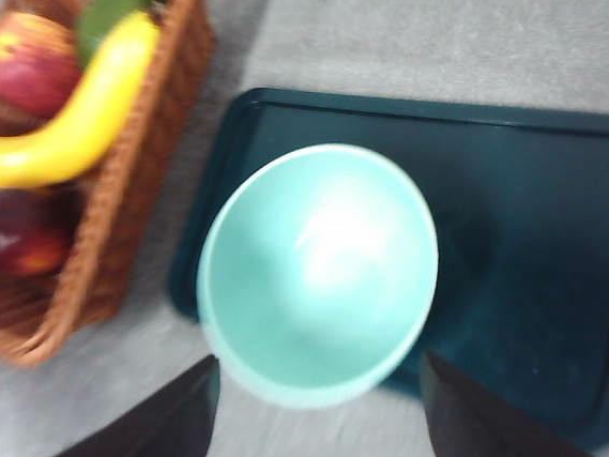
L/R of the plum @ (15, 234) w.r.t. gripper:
Left
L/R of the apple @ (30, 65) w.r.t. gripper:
Left
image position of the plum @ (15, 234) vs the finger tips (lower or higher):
Higher
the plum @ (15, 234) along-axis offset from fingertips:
18.8 cm
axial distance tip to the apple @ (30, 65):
25.5 cm
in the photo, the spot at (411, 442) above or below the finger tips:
Below
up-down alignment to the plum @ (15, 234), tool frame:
Down 2.8 cm
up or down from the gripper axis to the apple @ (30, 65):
Up
